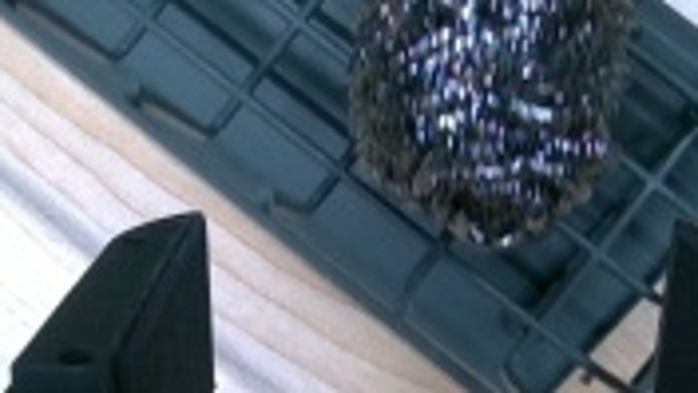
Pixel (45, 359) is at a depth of 74 mm.
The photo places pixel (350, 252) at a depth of 215 mm.
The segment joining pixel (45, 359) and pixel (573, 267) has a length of 149 mm.
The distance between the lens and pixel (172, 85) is 218 mm.
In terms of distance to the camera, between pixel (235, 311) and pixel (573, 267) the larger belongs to pixel (235, 311).
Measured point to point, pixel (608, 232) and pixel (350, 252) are 62 mm apart.
